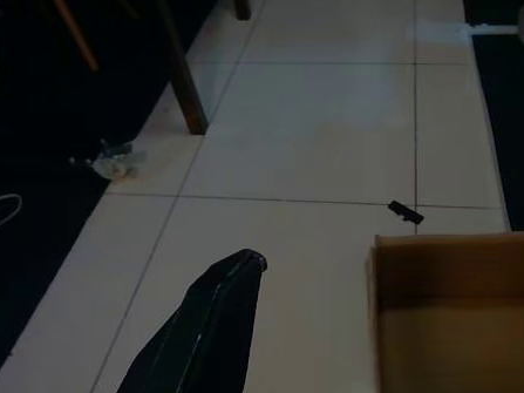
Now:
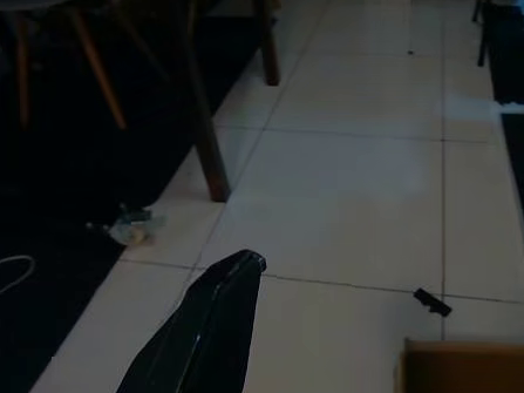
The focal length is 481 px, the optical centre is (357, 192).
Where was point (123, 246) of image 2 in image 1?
[108, 181]
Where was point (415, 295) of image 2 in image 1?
[389, 206]
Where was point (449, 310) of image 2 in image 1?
[421, 218]
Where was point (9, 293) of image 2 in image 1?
[2, 229]
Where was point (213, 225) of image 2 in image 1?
[194, 156]
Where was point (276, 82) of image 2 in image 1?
[247, 16]
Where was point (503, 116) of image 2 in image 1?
[474, 38]
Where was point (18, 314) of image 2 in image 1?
[13, 247]
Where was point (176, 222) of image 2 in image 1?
[157, 155]
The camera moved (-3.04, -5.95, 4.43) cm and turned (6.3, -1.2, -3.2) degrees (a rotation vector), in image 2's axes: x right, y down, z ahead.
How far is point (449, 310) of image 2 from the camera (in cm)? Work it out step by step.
Match in image 1: (421, 218)
Lens distortion: small
Corrected for the turn = (421, 218) rotated by (-6.3, 1.2, 3.2) degrees = (429, 276)
Disparity in y = 276 - 310 = -34 px
Pixels from centre = 276 - 192 = 84 px
Depth = (focal length * move down - pixels from centre * move ahead) / disparity = (481 * (-5.95) - 84 * 4.43) / (-34) = (-2861.95 - 372.12) / (-34) = -3234.07 / (-34) = 95.1 cm
